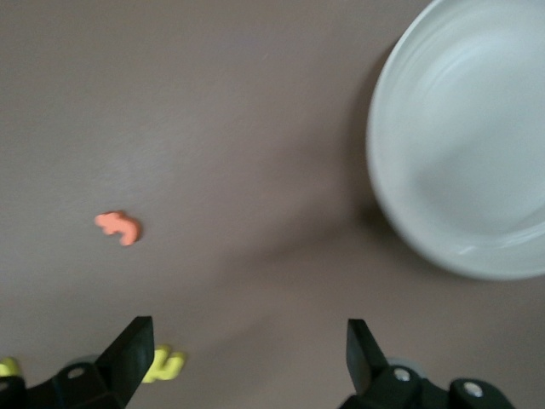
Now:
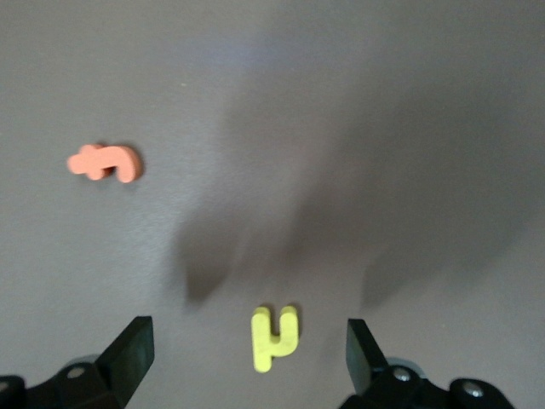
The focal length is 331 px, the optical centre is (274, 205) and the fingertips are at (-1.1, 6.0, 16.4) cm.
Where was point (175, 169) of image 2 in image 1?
[164, 235]
